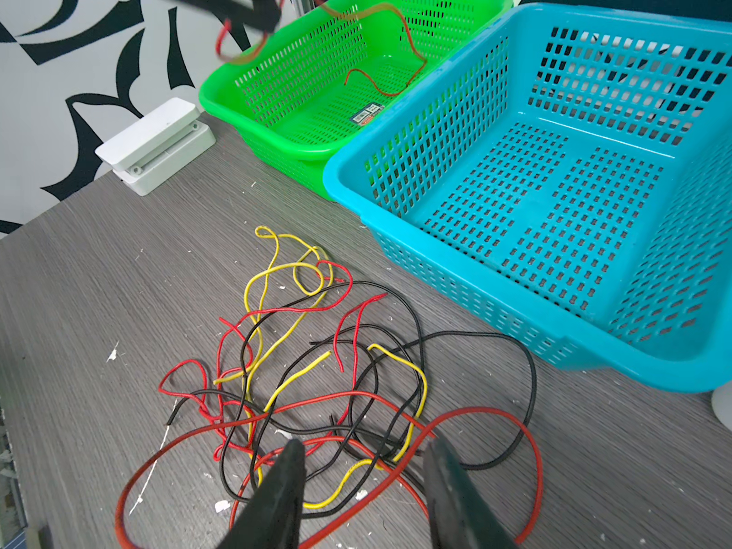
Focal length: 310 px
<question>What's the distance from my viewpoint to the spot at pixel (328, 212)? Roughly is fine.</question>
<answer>37cm.</answer>
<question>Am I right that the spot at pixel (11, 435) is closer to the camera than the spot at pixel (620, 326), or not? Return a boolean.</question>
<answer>False</answer>
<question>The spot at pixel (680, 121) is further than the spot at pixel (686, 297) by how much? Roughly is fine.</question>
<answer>14cm.</answer>
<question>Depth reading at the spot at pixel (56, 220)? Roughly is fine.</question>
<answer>45cm.</answer>
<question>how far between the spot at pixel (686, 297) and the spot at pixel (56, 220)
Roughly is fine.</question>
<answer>69cm.</answer>
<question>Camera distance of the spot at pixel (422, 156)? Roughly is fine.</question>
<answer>32cm.</answer>
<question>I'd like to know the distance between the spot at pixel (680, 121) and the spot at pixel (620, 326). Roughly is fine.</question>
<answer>25cm.</answer>
